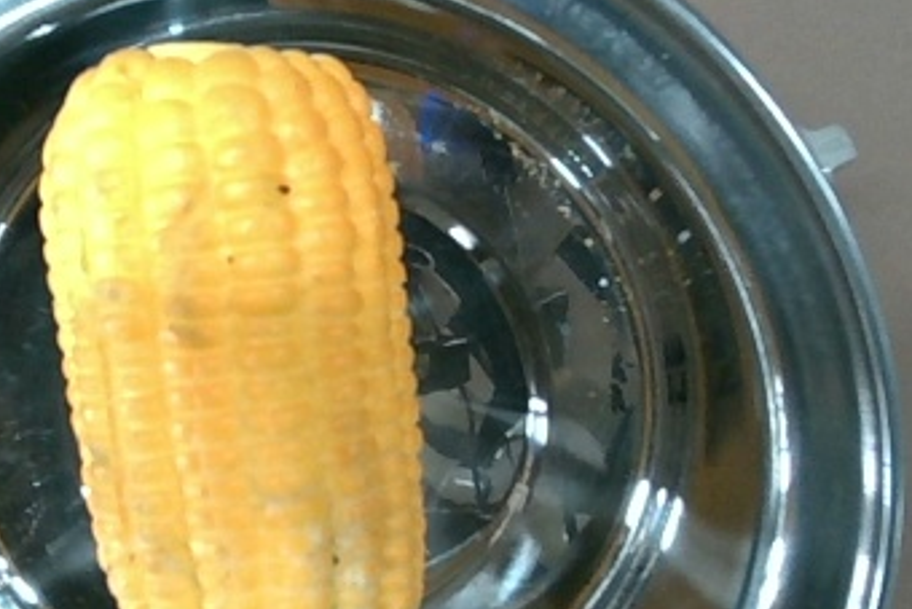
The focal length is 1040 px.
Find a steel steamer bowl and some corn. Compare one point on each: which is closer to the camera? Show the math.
Steel steamer bowl: at (661, 401), depth ~ 25.3 cm
Corn: at (215, 186), depth ~ 12.8 cm
Compare the depths: 12.8 < 25.3
Closer to the camera: corn
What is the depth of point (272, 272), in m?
0.130
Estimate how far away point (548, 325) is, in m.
0.275
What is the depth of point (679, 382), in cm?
24.5
